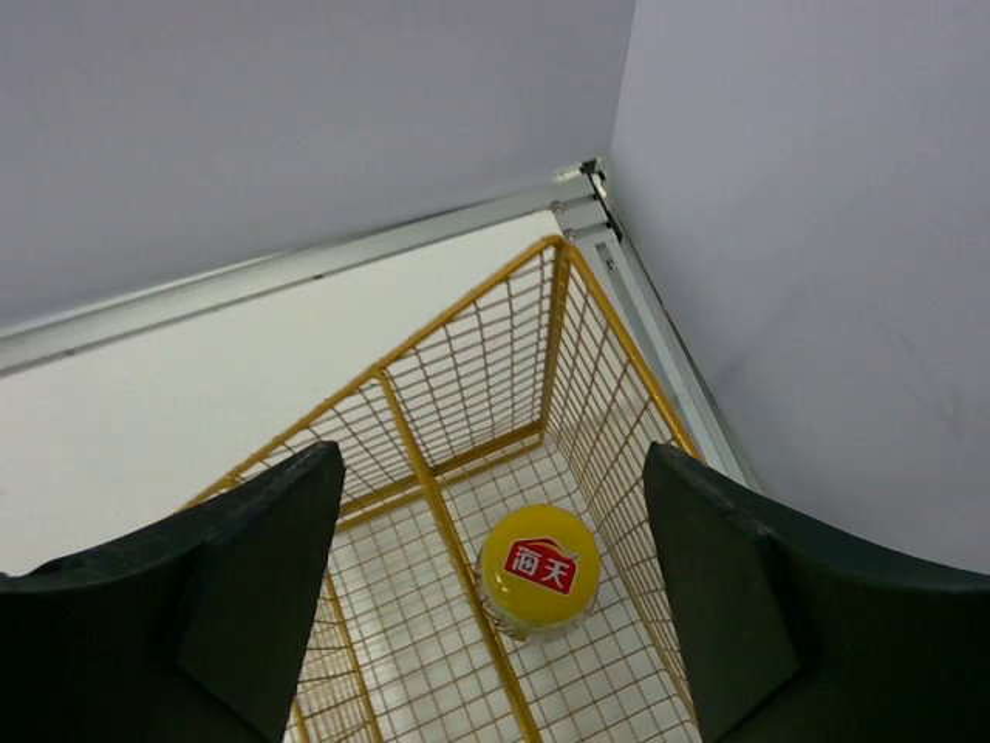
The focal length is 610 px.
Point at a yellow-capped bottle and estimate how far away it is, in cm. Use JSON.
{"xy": [537, 568], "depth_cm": 17.2}
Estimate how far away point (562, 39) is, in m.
0.40
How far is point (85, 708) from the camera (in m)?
0.06
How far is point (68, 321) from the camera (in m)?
0.48
